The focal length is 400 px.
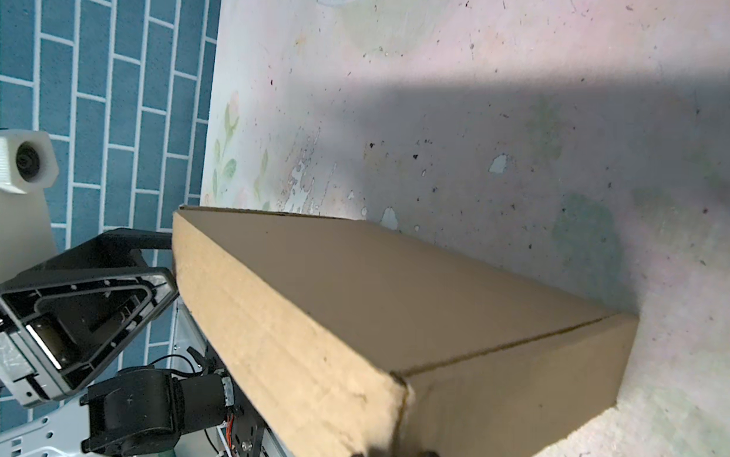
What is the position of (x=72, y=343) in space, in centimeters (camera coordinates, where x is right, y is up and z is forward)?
(-15.1, -5.6, 21.4)

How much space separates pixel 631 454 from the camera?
16.5 centimetres

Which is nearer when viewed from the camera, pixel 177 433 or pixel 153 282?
pixel 153 282

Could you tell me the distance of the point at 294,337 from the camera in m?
0.11

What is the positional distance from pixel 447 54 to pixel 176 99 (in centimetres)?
57.4

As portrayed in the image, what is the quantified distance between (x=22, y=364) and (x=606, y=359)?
0.27 m

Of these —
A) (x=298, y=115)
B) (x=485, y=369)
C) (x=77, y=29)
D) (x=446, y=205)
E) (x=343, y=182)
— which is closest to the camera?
(x=485, y=369)

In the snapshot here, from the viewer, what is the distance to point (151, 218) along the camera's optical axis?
2.365 ft

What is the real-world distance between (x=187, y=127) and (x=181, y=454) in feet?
1.79

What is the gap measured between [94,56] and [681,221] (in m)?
0.74

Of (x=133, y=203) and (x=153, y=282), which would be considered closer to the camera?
(x=153, y=282)

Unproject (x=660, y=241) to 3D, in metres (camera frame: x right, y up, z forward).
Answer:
(0.127, -0.005, 0.162)

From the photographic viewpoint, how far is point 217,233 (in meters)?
0.18

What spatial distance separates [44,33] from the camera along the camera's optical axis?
58.6 cm

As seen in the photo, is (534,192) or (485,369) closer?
(485,369)

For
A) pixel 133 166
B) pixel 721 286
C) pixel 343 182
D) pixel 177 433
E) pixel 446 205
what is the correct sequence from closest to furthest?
1. pixel 721 286
2. pixel 446 205
3. pixel 343 182
4. pixel 177 433
5. pixel 133 166

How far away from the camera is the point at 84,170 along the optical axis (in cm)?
64.9

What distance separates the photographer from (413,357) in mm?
91

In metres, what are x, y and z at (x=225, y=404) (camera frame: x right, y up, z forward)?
(-0.173, -0.208, 0.501)

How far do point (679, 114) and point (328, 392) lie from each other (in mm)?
174

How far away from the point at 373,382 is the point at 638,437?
15.3cm

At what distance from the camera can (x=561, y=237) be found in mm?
196

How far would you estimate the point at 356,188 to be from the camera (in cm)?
33.8
